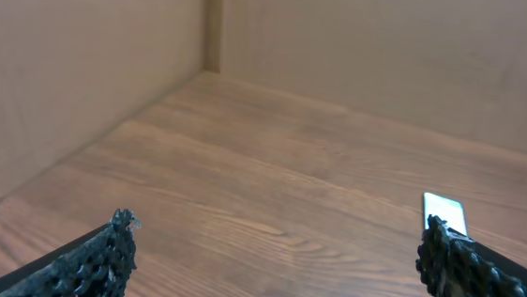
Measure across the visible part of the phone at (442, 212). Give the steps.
Actual span: about 8.0 cm
Opposite edges: (424, 210), (463, 216)
Span in the image = sqrt((463 - 424)^2 + (216 - 210)^2) = 39 px
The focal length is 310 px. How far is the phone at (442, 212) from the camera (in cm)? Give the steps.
Depth = focal length * actual span / span in the image = 310 * 8.0 / 39 = 63.6 cm
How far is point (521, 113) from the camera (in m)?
0.819
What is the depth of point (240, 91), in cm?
95.3
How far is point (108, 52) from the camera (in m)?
0.647
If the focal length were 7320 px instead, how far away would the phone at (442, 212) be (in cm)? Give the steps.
Depth = focal length * actual span / span in the image = 7320 * 8.0 / 39 = 1501.5 cm
